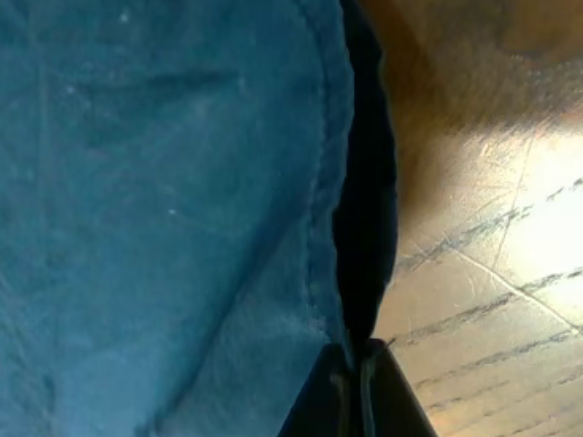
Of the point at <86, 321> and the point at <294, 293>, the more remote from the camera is the point at <86, 321>.
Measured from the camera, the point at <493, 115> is 11.3 centimeters away.
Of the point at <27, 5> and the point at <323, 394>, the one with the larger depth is the point at <27, 5>.
